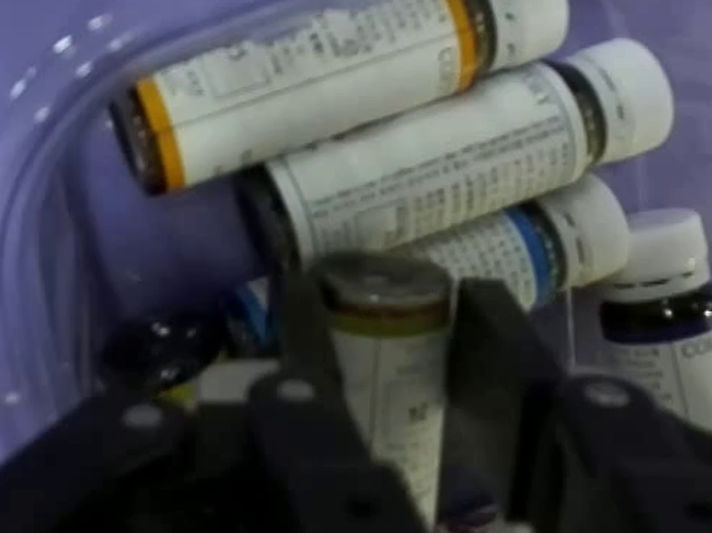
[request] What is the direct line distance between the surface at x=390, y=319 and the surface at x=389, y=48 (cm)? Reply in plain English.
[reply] As the crow flies, the surface at x=390, y=319 to the surface at x=389, y=48 is 4.5 centimeters.
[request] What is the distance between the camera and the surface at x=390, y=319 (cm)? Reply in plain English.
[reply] From where the picture was taken, the surface at x=390, y=319 is about 17.3 centimeters away.
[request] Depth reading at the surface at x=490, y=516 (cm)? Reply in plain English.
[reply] The range from the camera to the surface at x=490, y=516 is 24.9 centimeters.
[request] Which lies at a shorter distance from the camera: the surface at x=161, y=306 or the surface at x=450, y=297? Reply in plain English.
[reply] For the surface at x=161, y=306 versus the surface at x=450, y=297, closer to the camera is the surface at x=450, y=297.
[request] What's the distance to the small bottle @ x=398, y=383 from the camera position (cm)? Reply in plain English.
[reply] The small bottle @ x=398, y=383 has a depth from the camera of 17.7 centimeters.
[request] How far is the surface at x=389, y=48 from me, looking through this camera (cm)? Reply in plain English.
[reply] The surface at x=389, y=48 has a depth from the camera of 17.7 centimeters.
